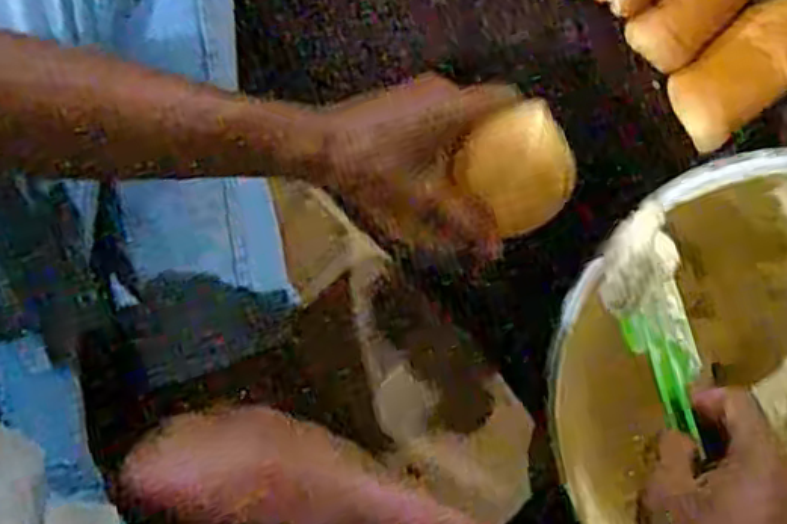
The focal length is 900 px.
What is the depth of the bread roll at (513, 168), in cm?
53.1
